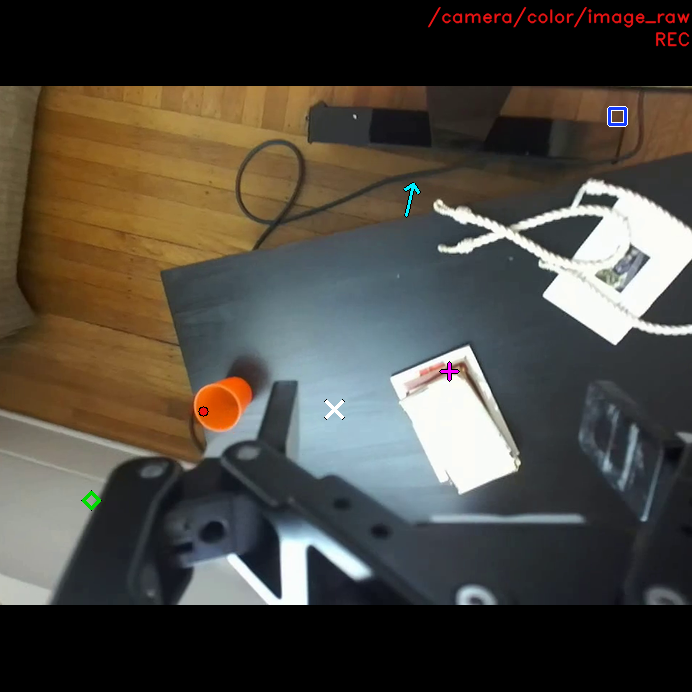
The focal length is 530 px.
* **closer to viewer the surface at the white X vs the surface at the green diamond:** The surface at the white X
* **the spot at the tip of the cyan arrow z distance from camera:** 126.1 cm
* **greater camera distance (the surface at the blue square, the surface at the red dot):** The surface at the blue square
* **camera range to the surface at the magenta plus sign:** 82.4 cm
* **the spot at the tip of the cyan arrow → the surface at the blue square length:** 45.0 cm
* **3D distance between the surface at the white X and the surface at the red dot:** 21.3 cm
